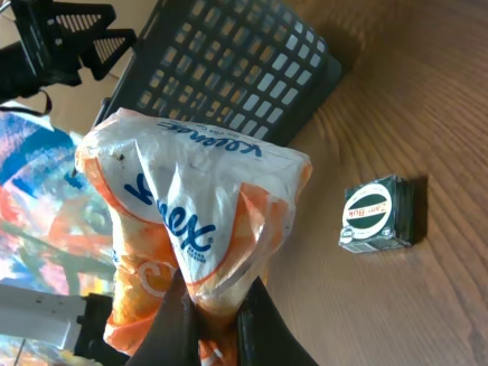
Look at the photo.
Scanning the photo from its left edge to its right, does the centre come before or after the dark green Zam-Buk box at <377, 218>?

Before.

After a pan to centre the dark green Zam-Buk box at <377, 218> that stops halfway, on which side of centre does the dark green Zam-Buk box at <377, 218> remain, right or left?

Right.

